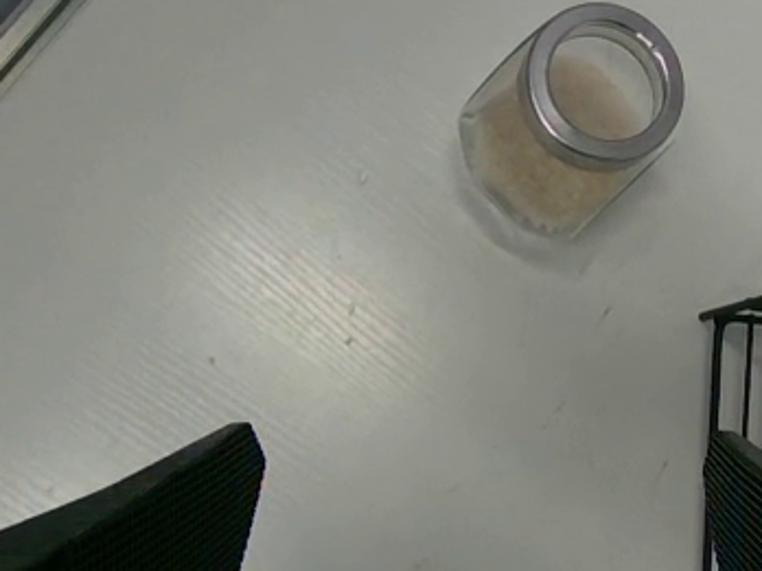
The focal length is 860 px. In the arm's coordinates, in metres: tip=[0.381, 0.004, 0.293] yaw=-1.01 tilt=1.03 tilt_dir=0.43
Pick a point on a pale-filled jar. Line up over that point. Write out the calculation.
Pale-filled jar: pixel (570, 117)
Going straight down, the gripper lands at: (381, 449)
Gap right in the image ≈ 0.066 m
Gap up in the image ≈ 0.135 m
Image right, in the arm's axes = (cos(yaw), sin(yaw)) = (cos(-1.01), sin(-1.01)) = (0.532, -0.847)
Image up, in the arm's axes = (-sin(yaw), cos(yaw)) = (0.847, 0.532)
Move = gap right * image right + gap up * image up = 0.066 * (0.532, -0.847) + 0.135 * (0.847, 0.532) = (0.149, 0.016) m
Goal = tip + move = (0.381, 0.004) + (0.149, 0.016) = (0.530, 0.020) m
Distance to move = sqrt(0.149^2 + 0.016^2) = 0.150 m
Lined up to begin with (within 0.02 m)? 0.150 >= 0.02, so no
